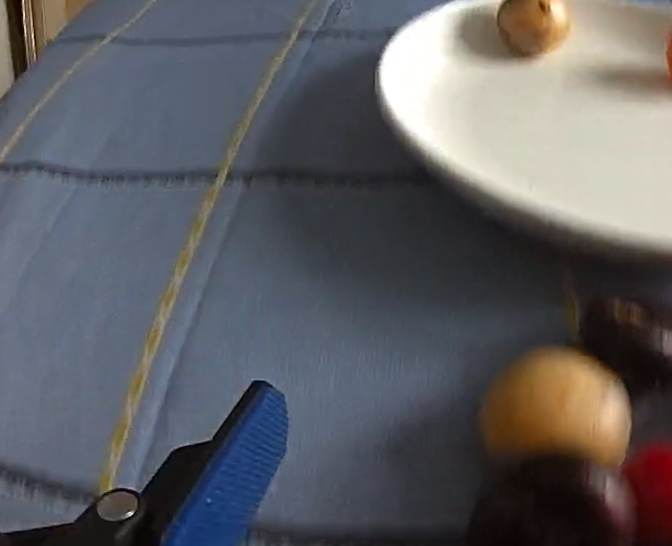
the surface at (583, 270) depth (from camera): 21.3 cm
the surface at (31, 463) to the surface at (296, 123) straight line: 21.4 cm
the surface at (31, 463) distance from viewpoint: 18.1 cm
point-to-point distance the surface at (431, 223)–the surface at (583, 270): 6.7 cm
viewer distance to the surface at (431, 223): 24.2 cm
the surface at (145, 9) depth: 46.0 cm
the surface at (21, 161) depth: 30.5 cm
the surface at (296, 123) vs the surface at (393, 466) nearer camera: the surface at (393, 466)
